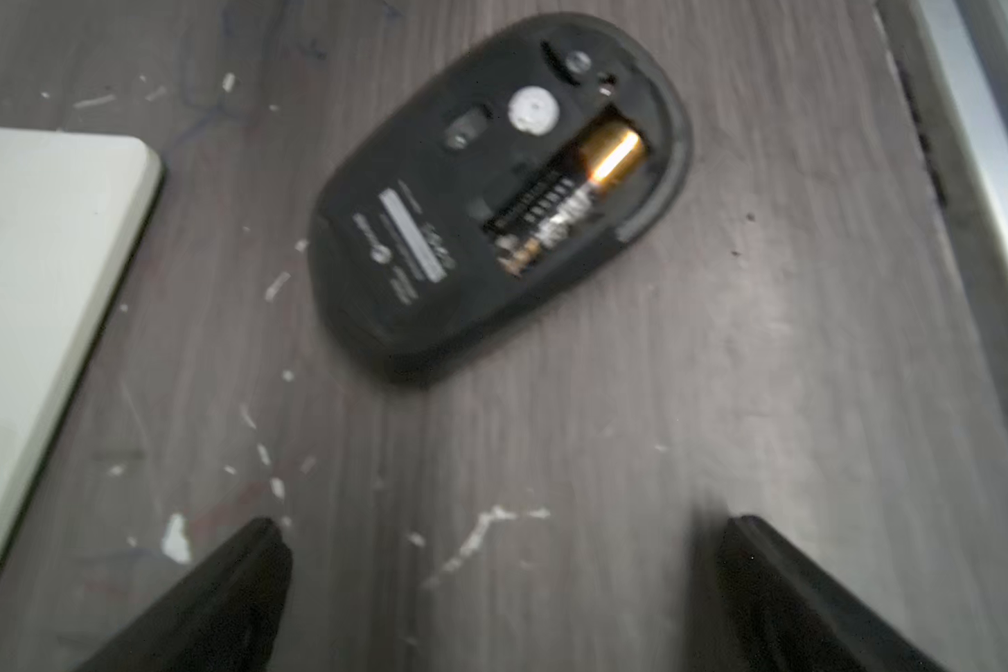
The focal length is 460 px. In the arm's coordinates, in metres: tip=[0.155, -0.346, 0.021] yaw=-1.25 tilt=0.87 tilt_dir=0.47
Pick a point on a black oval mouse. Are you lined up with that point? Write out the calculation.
Black oval mouse: at (522, 170)
Going straight down, the gripper lands at: (504, 539)
Gap right in the image ≈ 0.010 m
Gap up in the image ≈ 0.074 m
Image right, in the arm's axes = (cos(yaw), sin(yaw)) = (cos(-1.25), sin(-1.25)) = (0.315, -0.949)
Image up, in the arm's axes = (-sin(yaw), cos(yaw)) = (0.949, 0.315)
Move = gap right * image right + gap up * image up = 0.010 * (0.315, -0.949) + 0.074 * (0.949, 0.315) = (0.073, 0.014) m
Goal = tip + move = (0.155, -0.346) + (0.073, 0.014) = (0.228, -0.332) m
Length of the move = sqrt(0.073^2 + 0.014^2) = 0.074 m
Lined up (within 0.02 m)? 0.074 >= 0.02, so no
